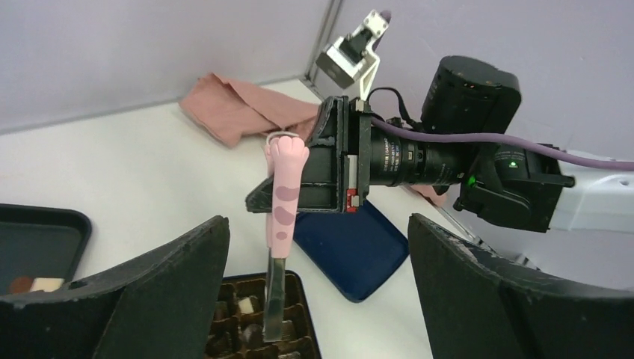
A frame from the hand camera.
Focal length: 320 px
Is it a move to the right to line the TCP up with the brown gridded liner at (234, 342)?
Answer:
Nope
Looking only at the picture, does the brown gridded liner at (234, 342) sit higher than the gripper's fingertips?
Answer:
Nope.
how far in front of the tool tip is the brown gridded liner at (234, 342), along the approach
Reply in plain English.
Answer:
The forward offset of the brown gridded liner at (234, 342) from the gripper's fingertips along the gripper's pointing direction is 18 mm.
